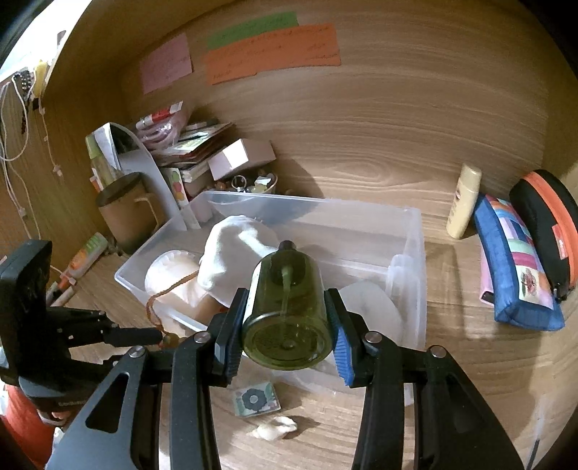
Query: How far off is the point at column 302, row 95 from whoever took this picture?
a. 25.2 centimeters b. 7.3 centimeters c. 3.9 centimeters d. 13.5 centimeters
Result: a
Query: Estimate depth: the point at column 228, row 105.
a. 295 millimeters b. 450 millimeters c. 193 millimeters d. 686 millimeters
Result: a
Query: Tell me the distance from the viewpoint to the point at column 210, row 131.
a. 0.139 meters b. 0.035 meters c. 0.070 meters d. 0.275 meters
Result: d
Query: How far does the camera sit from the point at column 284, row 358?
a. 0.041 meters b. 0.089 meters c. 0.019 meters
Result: b
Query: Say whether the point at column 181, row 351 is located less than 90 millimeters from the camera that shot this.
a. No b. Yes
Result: b
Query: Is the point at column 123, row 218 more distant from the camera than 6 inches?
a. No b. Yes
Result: b
